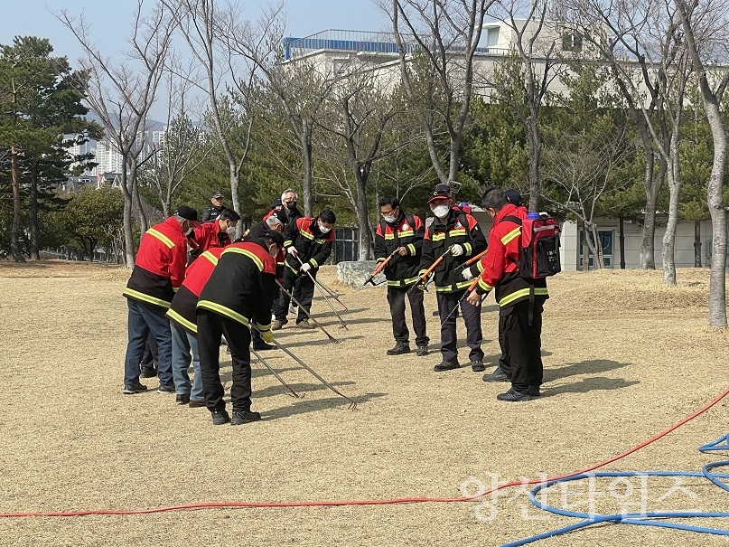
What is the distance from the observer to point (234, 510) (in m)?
5.50

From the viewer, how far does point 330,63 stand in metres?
31.3

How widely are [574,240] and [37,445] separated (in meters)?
39.2

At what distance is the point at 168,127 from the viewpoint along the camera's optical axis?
148 ft

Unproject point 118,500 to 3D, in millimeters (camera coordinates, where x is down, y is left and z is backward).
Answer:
(1370, 1485, -5777)

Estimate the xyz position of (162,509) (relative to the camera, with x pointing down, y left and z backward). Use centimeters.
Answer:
(136, 117, -552)

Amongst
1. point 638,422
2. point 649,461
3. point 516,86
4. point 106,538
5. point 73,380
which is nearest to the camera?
point 106,538

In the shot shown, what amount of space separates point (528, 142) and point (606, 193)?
388 centimetres

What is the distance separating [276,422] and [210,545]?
2963 mm

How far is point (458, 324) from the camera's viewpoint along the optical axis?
15.0 m

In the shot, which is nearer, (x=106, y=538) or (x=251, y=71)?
(x=106, y=538)

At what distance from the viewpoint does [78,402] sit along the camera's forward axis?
8992mm

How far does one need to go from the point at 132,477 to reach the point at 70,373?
4838 mm

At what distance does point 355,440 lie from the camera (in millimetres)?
7109

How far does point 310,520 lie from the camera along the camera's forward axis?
5.29 meters

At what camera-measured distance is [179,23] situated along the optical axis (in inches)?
1084

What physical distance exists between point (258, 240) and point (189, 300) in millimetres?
1057

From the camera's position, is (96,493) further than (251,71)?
No

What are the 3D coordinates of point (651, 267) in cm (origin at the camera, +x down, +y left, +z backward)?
(-18, -799, -2659)

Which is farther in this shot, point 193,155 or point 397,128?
point 193,155

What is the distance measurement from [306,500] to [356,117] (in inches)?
935

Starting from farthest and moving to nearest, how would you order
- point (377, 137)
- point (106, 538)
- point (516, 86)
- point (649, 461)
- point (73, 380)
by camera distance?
1. point (516, 86)
2. point (377, 137)
3. point (73, 380)
4. point (649, 461)
5. point (106, 538)

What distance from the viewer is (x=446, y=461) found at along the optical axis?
253 inches
